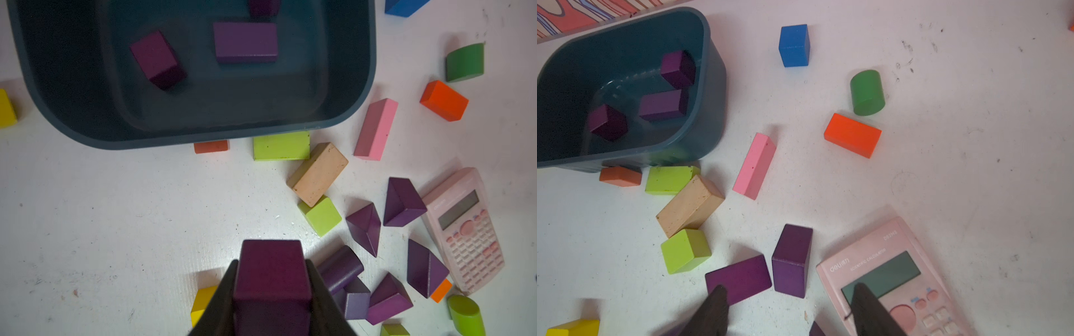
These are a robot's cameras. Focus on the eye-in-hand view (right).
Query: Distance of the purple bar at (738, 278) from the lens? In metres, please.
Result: It's about 0.193 m away.
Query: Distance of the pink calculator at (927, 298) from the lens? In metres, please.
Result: It's about 0.177 m away.
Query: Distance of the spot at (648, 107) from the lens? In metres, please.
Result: It's about 0.277 m away.
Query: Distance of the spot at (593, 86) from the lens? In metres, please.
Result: It's about 0.313 m away.
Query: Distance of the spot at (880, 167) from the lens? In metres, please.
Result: It's about 0.225 m away.
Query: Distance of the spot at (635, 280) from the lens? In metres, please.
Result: It's about 0.234 m away.
